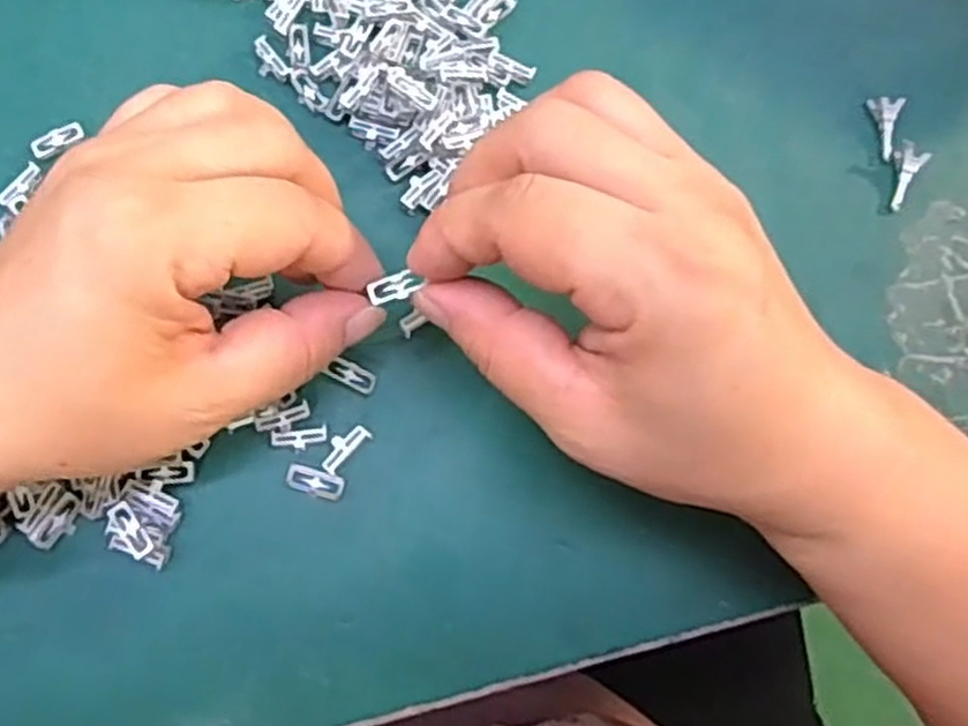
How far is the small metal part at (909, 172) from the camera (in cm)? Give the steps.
Opposite edges: (926, 151), (890, 212)
True size ~ 2.3 cm
Size in pixels = sqrt((926 - 890)**2 + (212 - 151)**2) = 71 px
Focal length ~ 860 px
Depth = focal length * true size / size in pixels = 860 * 2.3 / 71 = 27.9 cm
